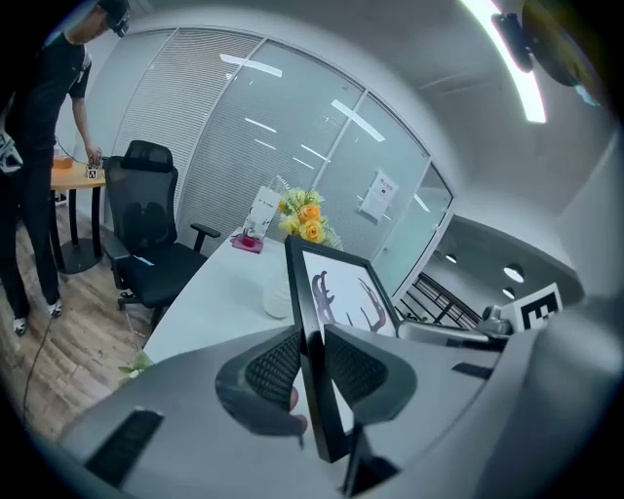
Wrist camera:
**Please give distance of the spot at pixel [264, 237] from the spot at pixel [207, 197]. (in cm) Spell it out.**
Seventy-four centimetres

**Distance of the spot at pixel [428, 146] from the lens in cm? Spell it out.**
One hundred twenty-six centimetres

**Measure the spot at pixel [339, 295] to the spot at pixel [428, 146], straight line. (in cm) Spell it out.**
Two hundred twenty-one centimetres

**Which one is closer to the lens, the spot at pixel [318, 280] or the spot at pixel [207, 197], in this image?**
The spot at pixel [318, 280]

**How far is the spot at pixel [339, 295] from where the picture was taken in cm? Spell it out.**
Fourteen centimetres

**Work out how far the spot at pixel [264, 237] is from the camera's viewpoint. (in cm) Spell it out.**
Eighty-five centimetres

